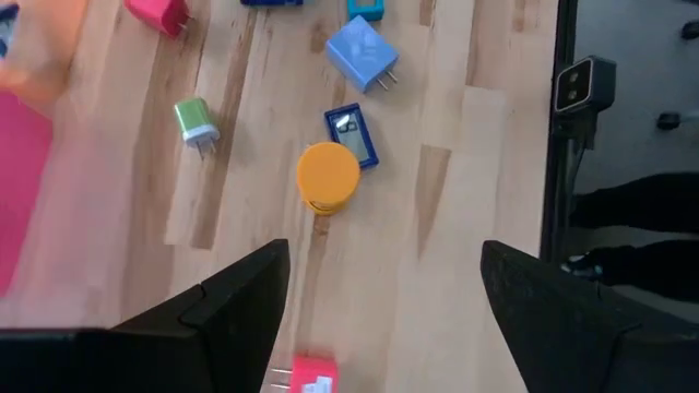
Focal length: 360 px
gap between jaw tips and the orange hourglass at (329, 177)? 14.0 cm.
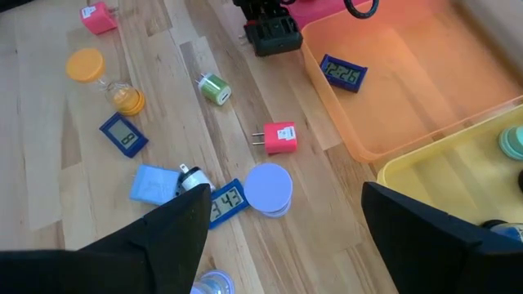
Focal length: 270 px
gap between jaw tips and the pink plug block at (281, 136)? 21.3 cm.
